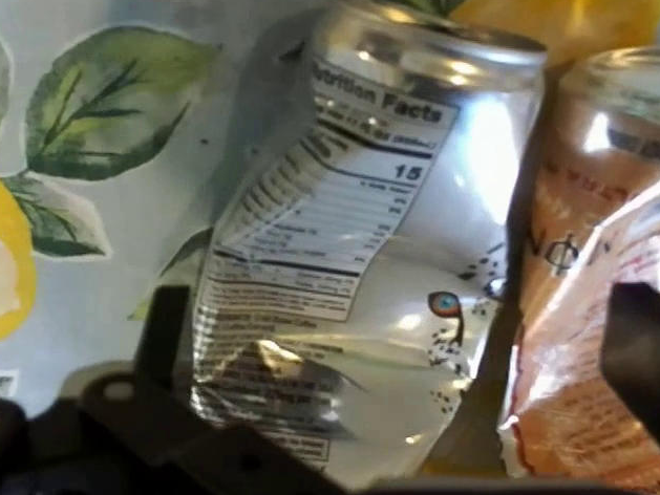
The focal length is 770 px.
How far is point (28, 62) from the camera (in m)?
0.20
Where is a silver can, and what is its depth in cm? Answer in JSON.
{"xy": [368, 243], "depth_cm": 19.4}
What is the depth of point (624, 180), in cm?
19.2
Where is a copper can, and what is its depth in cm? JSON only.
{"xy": [622, 228], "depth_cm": 20.0}
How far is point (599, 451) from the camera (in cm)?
23.1
